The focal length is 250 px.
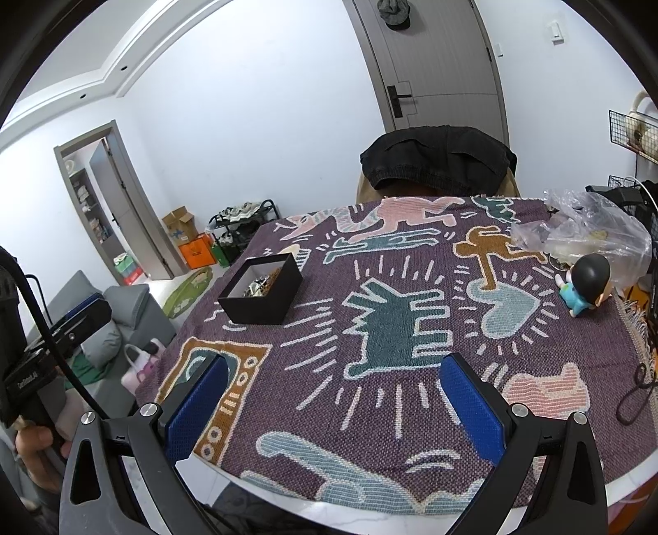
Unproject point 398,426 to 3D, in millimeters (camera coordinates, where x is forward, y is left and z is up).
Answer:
(218, -65, -143)

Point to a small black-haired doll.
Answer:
(583, 284)

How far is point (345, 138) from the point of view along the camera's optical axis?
1.58 m

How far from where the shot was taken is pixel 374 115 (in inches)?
56.40

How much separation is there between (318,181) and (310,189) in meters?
0.10

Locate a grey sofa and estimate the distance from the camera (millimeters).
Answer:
[119, 316], 1255 millimeters

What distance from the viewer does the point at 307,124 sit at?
156.4 cm

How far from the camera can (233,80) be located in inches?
53.87

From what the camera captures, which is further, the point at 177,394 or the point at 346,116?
the point at 346,116

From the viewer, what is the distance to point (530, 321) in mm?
251

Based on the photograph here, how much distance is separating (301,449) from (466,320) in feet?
0.82

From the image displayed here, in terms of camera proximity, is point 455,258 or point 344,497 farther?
point 455,258

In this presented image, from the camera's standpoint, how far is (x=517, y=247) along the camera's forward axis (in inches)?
14.17

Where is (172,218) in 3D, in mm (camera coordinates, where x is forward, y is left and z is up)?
(2264, 1732, 695)

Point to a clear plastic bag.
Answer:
(587, 230)

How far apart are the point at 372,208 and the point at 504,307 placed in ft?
1.31

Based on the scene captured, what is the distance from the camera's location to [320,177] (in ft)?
6.00

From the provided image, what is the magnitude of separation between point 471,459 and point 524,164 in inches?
67.10

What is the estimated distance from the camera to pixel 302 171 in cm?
181.9

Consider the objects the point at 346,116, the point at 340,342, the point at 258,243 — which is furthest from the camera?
the point at 346,116
